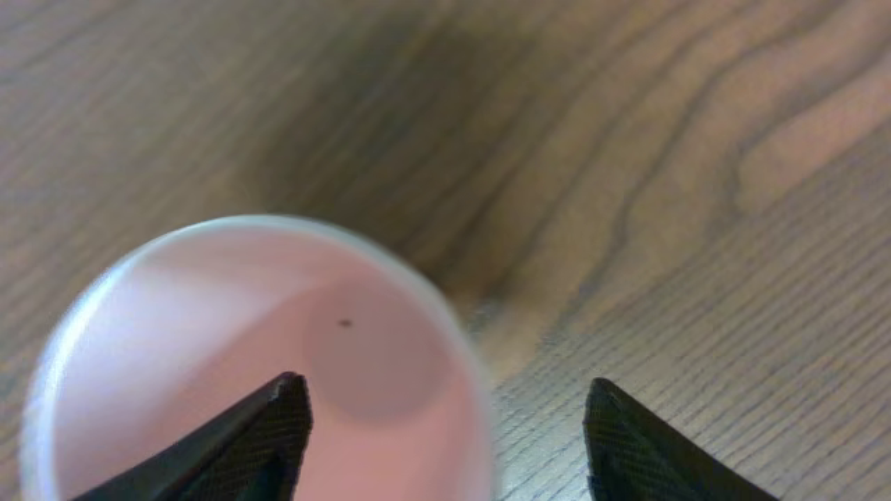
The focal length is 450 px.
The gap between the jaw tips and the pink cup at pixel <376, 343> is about 6.6 cm.
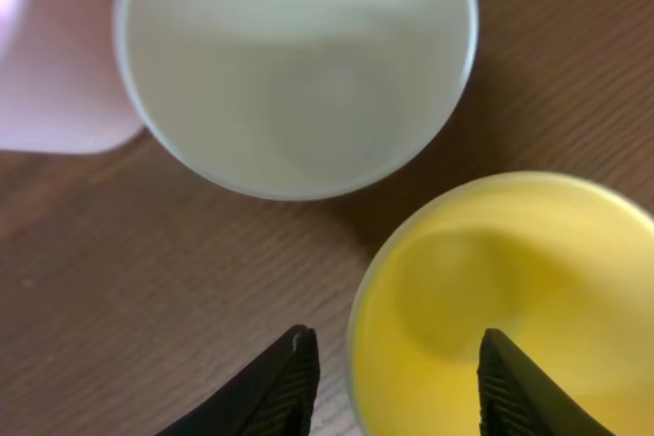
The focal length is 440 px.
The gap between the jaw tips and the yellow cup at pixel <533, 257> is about 8.9 cm.
